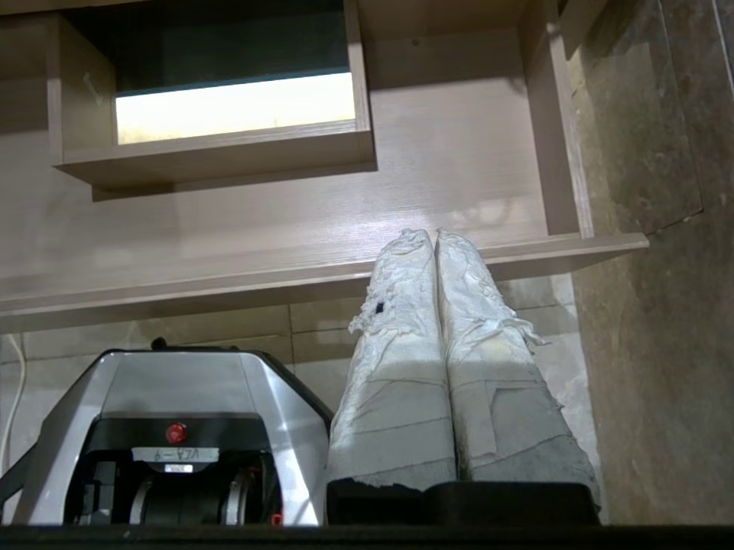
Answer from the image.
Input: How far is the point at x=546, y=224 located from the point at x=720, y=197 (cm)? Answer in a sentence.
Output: Measured in 3D, the distance from the point at x=546, y=224 to the point at x=720, y=197 is 24.7 cm.
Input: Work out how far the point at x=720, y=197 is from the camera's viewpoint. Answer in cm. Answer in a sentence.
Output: The estimated depth of the point at x=720, y=197 from the camera is 53.0 cm.
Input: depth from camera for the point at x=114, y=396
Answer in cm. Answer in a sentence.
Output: Seen from the camera, the point at x=114, y=396 lies at a depth of 73.6 cm.
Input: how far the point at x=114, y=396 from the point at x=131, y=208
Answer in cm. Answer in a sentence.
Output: Measured in 3D, the distance from the point at x=114, y=396 to the point at x=131, y=208 is 28.1 cm.
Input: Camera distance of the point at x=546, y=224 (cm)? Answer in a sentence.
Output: The distance between the lens and the point at x=546, y=224 is 74.6 cm.
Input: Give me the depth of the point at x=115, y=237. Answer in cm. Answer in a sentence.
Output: Looking through the camera, the point at x=115, y=237 is about 75.6 cm away.
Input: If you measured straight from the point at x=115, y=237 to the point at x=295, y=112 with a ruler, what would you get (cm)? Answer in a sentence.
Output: Measured point to point, the point at x=115, y=237 and the point at x=295, y=112 are 33.2 cm apart.
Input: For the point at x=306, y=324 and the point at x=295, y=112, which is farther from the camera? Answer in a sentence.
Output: Of the point at x=306, y=324 and the point at x=295, y=112, the more distant from the viewpoint is the point at x=306, y=324.
